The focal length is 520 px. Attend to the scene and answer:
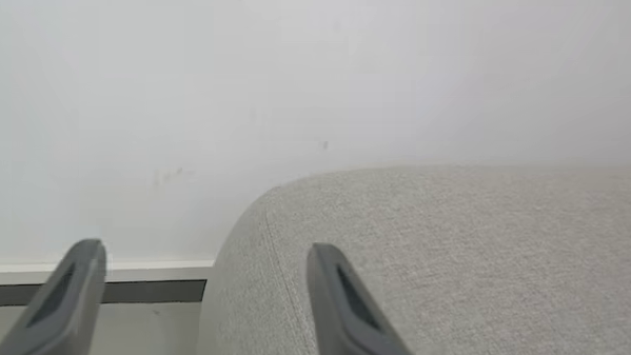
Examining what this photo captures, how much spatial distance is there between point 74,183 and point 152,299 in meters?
0.21

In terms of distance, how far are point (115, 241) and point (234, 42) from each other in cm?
29.6

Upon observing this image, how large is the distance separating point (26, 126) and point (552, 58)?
612 mm

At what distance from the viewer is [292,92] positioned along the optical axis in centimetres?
60.9

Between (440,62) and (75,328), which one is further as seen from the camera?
(440,62)

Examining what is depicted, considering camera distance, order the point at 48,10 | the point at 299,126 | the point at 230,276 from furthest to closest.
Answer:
the point at 299,126, the point at 48,10, the point at 230,276

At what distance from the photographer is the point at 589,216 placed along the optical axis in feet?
1.15

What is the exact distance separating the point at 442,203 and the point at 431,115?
331mm

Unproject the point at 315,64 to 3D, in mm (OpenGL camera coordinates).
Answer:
(-3, 125, -601)

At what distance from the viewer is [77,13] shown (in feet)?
1.65

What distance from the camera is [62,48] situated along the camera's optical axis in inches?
20.23

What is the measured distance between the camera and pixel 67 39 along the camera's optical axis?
1.678 feet

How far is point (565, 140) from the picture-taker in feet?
2.44

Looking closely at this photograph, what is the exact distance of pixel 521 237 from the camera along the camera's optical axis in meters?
0.33

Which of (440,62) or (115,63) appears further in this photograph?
(440,62)

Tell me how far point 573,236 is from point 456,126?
0.38 m

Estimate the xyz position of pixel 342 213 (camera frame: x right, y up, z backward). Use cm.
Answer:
(1.7, -2.4, -35.4)

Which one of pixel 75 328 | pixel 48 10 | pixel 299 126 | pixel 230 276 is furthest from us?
pixel 299 126

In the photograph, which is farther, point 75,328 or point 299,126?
point 299,126

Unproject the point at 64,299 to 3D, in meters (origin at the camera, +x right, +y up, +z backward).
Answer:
(-0.043, -0.021, -0.083)

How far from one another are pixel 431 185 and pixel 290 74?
0.27 meters

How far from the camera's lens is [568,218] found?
1.135 feet

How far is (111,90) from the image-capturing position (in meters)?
0.55
